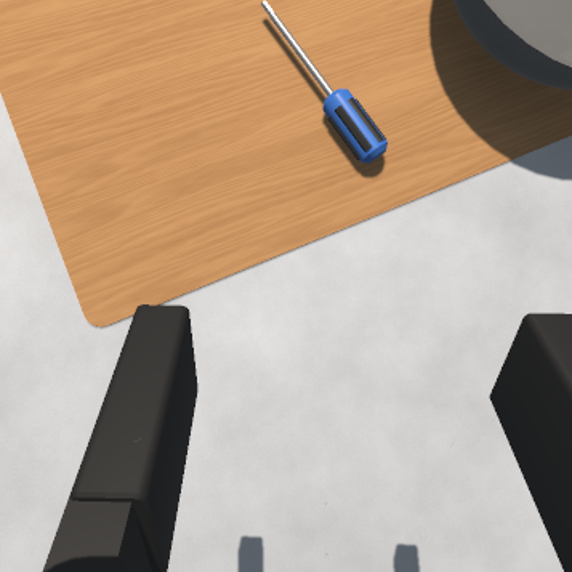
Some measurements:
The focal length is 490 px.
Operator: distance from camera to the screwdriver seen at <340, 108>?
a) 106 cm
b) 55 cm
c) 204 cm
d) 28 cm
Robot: d
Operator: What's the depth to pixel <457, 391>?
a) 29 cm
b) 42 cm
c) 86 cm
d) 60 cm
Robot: a
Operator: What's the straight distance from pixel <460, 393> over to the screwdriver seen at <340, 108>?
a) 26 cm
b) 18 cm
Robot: b
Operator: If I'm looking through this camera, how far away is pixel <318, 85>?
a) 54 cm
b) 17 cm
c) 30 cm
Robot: c
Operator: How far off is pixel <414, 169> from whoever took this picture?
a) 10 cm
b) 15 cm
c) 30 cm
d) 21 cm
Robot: c
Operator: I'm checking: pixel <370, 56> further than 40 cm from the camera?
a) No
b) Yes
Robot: a
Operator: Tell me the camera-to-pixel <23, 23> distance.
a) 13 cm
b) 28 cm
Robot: b
